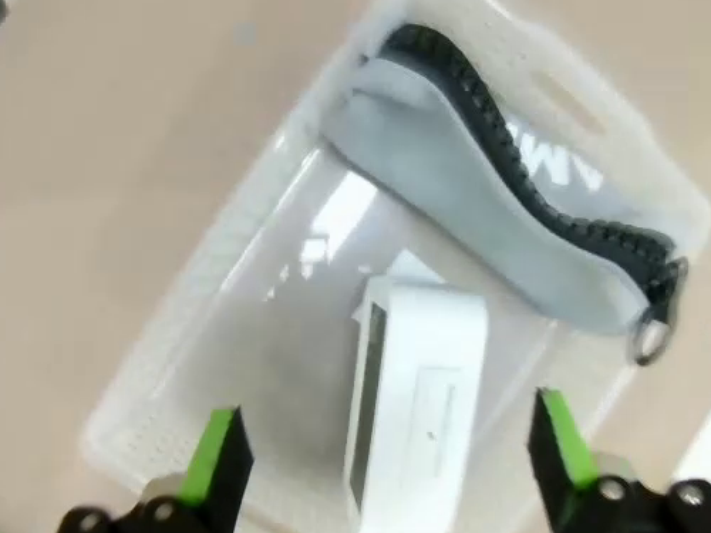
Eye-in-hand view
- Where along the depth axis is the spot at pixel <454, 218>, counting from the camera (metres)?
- 0.269m
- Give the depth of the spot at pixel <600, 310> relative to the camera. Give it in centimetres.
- 24.2cm
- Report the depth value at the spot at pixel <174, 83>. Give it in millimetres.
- 274mm
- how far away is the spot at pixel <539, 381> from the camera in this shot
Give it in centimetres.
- 31.7cm
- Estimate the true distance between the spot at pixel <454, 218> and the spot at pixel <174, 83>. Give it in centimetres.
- 17.7cm
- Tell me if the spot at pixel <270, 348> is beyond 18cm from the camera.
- yes
